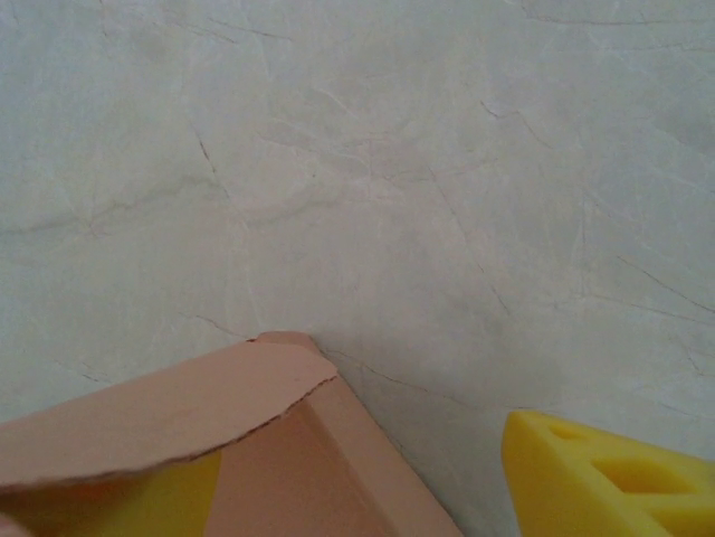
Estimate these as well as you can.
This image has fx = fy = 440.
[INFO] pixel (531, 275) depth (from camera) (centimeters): 15.3
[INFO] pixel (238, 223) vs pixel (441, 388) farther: pixel (238, 223)
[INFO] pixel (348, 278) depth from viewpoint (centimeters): 17.1
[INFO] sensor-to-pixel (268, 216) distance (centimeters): 18.4
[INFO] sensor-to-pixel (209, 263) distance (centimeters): 18.9
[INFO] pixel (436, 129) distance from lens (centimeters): 16.9
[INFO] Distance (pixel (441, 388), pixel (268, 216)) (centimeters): 9.7
